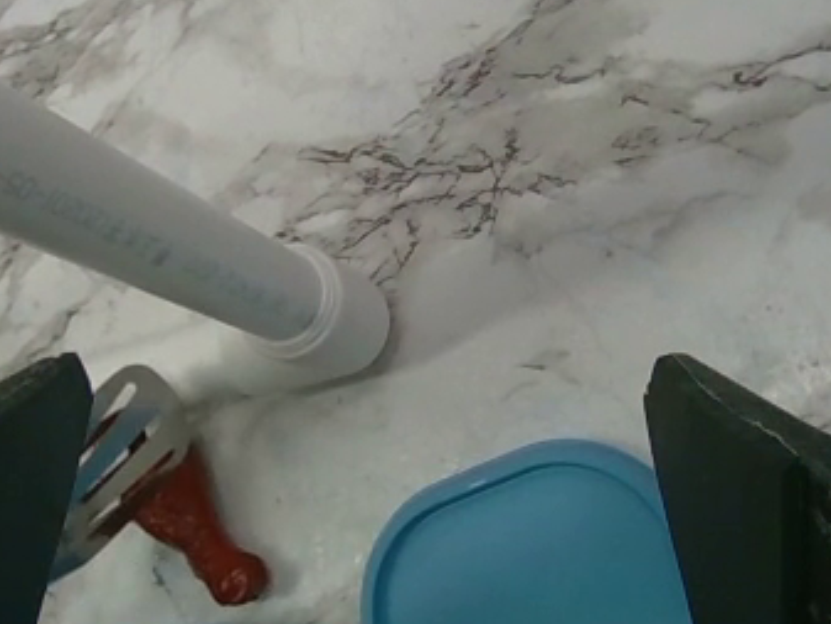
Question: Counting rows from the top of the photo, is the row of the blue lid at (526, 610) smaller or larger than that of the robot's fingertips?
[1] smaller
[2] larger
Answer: 2

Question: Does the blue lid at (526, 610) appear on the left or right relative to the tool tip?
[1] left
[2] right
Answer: 2

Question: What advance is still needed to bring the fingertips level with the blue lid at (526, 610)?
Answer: 0.015 metres

